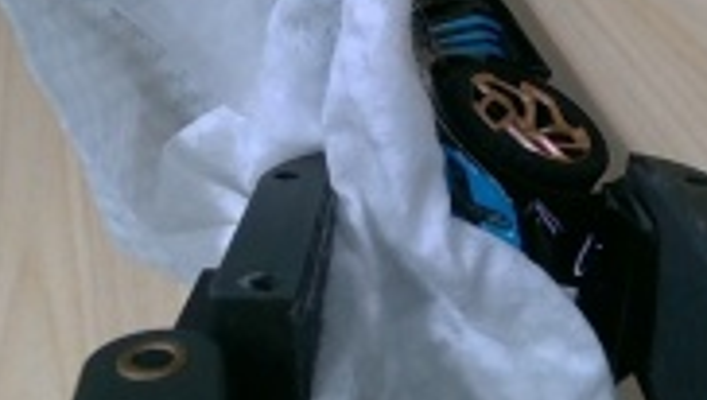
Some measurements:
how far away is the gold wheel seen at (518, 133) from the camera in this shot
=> 0.104 meters, roughly.
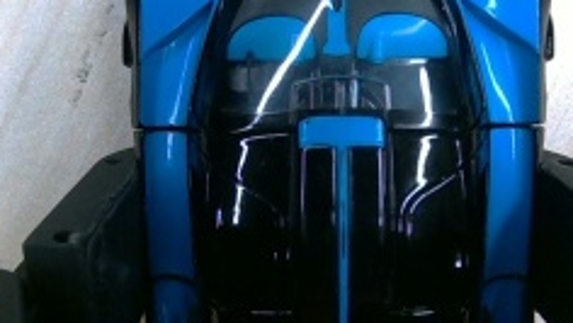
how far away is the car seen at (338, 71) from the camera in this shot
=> 0.069 meters, roughly.
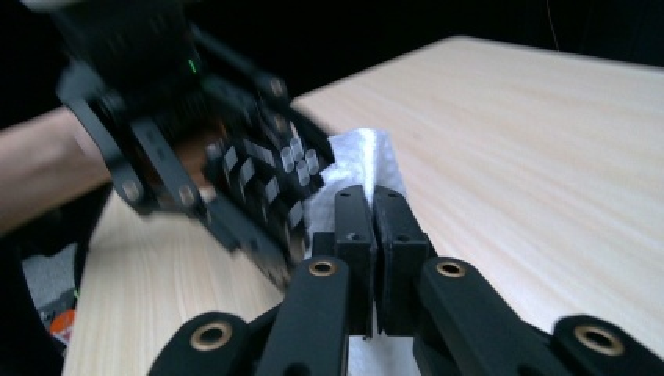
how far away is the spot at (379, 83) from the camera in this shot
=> 0.499 meters, roughly.
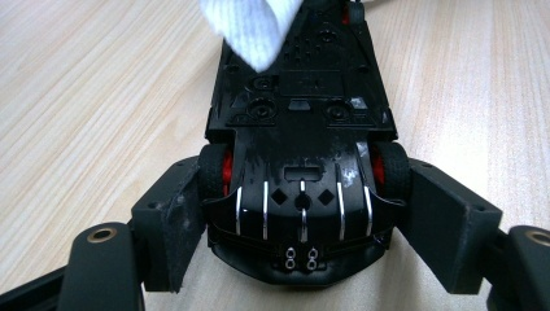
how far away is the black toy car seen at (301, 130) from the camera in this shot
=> 0.086 meters, roughly.
